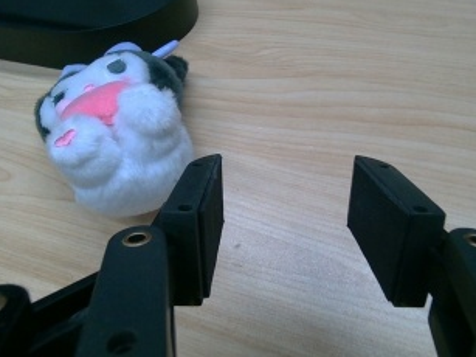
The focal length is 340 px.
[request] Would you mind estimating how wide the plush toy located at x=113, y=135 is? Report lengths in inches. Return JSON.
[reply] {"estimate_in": 1.9}
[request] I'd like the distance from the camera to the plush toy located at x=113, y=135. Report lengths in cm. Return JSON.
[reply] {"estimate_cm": 12.3}
